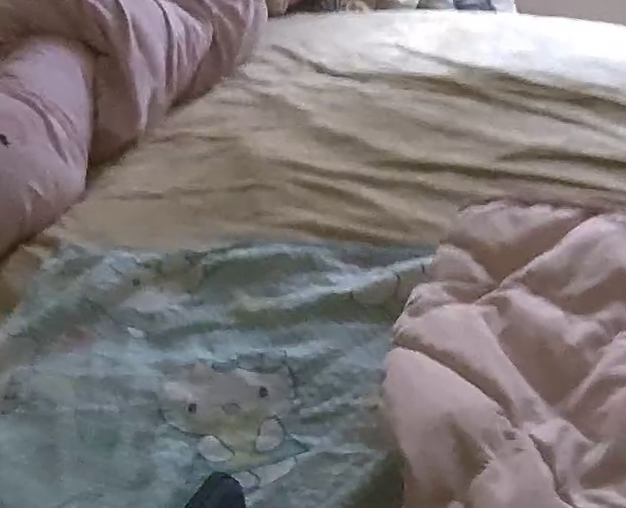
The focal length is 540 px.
Query: Range to the point at (239, 233)? Reply in plain English.
Result: Looking through the camera, the point at (239, 233) is about 478 mm away.
Query: the depth at the point at (282, 268)? Reply in plain English.
Result: The picture puts the point at (282, 268) at a depth of 415 mm.
Query: Please identify which of the point at (575, 204) and the point at (333, 45) is nearest the camera. Reply in plain English.
Result: Between the point at (575, 204) and the point at (333, 45), the one more in the foreground is the point at (575, 204).
Query: So how far away from us is the point at (20, 217) in this picture? Reply in plain English.
Result: The distance from the camera to the point at (20, 217) is 535 mm.
Query: The point at (575, 204) is how far from the point at (189, 140)? Reply in plain English.
Result: Between the point at (189, 140) and the point at (575, 204), the distance is 499 mm.
Query: Guess how far the point at (189, 140) is from the lens. Reply in plain English.
Result: In camera coordinates, the point at (189, 140) has a depth of 712 mm.
